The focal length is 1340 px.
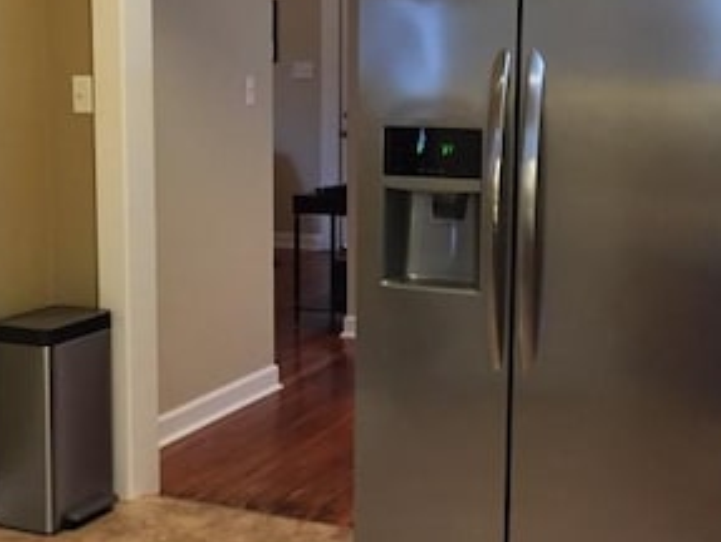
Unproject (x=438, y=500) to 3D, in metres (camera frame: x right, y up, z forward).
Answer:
(0.18, -0.52, 3.04)

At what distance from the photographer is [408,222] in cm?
302

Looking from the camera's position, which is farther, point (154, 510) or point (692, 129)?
point (154, 510)

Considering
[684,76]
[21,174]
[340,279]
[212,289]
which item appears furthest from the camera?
[340,279]

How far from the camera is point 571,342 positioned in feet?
9.38

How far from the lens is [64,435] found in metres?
3.91

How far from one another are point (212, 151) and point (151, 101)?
2.69 feet

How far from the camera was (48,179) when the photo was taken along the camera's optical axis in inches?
163

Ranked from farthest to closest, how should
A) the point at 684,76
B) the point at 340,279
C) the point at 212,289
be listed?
1. the point at 340,279
2. the point at 212,289
3. the point at 684,76

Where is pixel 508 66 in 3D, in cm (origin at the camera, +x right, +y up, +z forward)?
(31, 43, 280)

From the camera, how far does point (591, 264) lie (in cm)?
282

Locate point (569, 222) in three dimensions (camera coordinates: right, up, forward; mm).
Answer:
(436, 103, 2819)

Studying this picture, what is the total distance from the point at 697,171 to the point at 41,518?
2.19m

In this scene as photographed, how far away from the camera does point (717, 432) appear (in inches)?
110

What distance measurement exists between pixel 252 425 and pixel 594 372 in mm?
2467

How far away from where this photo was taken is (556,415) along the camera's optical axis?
2.90 meters

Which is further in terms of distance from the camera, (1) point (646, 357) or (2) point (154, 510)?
(2) point (154, 510)

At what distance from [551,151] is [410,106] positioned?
33 centimetres

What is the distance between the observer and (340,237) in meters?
7.84

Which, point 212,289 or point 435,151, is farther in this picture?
point 212,289

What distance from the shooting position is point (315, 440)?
4.91m

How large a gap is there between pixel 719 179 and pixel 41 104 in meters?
2.22

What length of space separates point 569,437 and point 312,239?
6.77m
